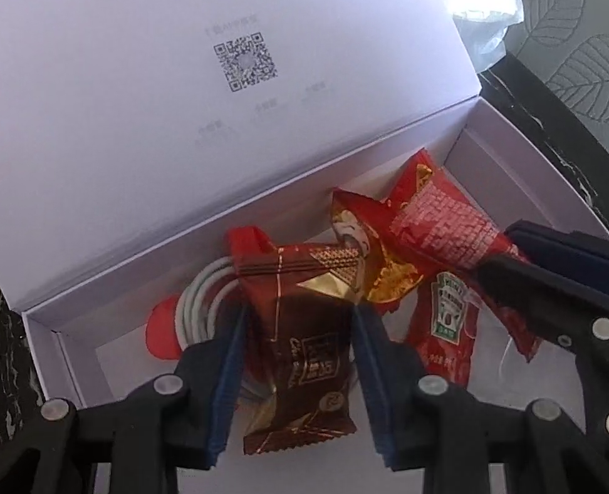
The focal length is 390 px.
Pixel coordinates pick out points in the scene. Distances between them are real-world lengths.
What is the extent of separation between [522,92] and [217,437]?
0.322 meters

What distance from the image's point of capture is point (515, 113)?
0.817ft

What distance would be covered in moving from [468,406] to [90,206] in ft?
0.390

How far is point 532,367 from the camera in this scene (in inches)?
6.40

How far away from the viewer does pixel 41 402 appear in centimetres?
14.1

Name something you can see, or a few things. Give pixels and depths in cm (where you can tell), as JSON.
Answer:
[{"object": "coiled white cable", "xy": [205, 307]}, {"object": "brown snack packet", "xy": [299, 357], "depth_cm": 10.9}, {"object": "ketchup sachet", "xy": [443, 332], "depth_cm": 16.0}, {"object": "hinged lid", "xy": [190, 25], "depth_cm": 11.3}]

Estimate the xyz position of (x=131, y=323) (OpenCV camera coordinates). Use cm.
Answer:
(-7.4, 3.4, 15.1)

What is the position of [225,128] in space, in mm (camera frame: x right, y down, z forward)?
(-26, -39, 122)

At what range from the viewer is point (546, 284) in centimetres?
9.6

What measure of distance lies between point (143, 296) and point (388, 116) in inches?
4.74

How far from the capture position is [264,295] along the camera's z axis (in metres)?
0.117

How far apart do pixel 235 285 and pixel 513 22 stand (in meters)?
0.218

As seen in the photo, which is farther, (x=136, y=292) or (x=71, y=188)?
(x=136, y=292)

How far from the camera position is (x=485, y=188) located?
0.630 feet

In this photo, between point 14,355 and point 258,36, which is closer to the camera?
point 258,36

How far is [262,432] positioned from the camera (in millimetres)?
107

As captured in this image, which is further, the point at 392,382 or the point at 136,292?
the point at 136,292

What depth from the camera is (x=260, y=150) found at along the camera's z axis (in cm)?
12.8
